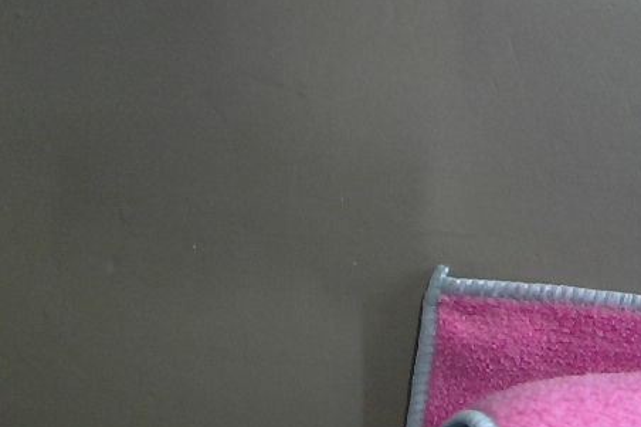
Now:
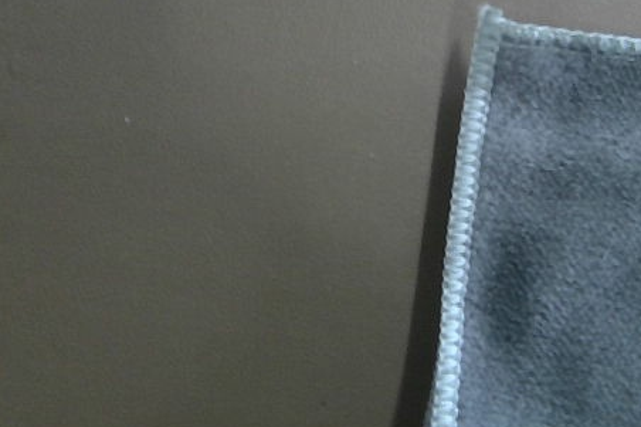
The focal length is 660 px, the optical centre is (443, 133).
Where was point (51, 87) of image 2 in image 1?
[146, 227]
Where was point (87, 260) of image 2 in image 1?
[172, 340]
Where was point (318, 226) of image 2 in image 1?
[319, 314]
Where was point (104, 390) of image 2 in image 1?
[185, 425]
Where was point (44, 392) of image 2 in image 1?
[148, 426]
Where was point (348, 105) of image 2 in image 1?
[337, 231]
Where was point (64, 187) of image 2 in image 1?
[156, 293]
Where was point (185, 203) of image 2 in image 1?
[232, 301]
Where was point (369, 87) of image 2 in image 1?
[351, 217]
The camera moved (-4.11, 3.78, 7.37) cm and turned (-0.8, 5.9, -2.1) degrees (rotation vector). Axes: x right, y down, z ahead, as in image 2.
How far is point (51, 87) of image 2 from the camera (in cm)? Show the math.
Match in image 1: (146, 227)
Lens distortion: small
With the camera's turn undone = (146, 227) rotated by (0.8, -5.9, 2.1) degrees = (57, 210)
Parallax in y = 210 − 87 = 123 px
Pixels from centre = 210 − 133 = 77 px
Depth = (focal length × move down − pixels from centre × move ahead) ÷ parallax = (660 × 3.78 − 77 × 7.37) ÷ 123 = (2494.8 − 567.49) ÷ 123 = 1927.31 ÷ 123 = 15.7 cm
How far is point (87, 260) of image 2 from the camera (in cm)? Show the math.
Match in image 1: (172, 340)
Lens distortion: small
With the camera's turn undone = (172, 340) rotated by (0.8, -5.9, 2.1) degrees = (82, 328)
Parallax in y = 328 − 260 = 68 px
Pixels from centre = 328 − 133 = 195 px
Depth = (focal length × move down − pixels from centre × move ahead) ÷ parallax = (660 × 3.78 − 195 × 7.37) ÷ 68 = (2494.8 − 1437.15) ÷ 68 = 1057.65 ÷ 68 = 15.6 cm
